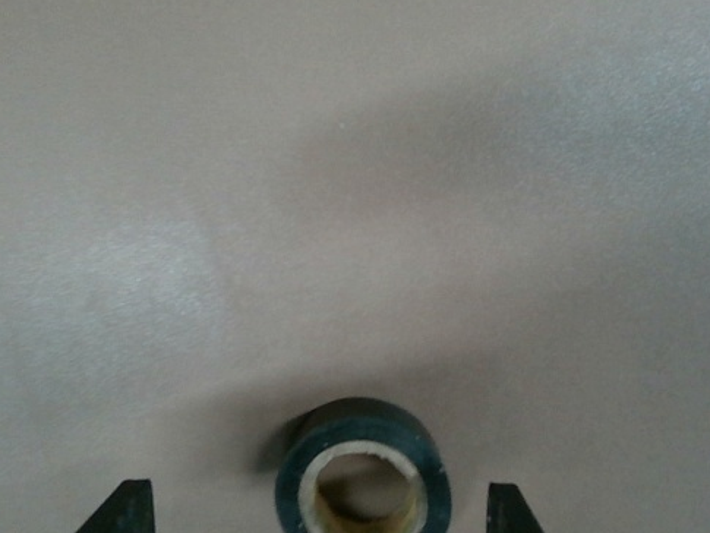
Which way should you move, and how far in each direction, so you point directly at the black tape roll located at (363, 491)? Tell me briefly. Move the gripper 0.5 inches right and 0.1 inches up.
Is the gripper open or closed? It is open.
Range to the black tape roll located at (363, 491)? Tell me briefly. Maybe 7.0 inches.
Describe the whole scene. A roll of dark tape with a pale inner ring sits on a plain, slightly shiny greyish-beige surface. Two dark gripper fingertips show at the bottom edge, one on each side of the roll. The rest of the surface is empty apart from soft shadows and patches of reflected light.
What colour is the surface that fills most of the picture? The surface is a greyish beige.
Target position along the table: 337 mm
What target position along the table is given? The target position along the table is 337 mm.
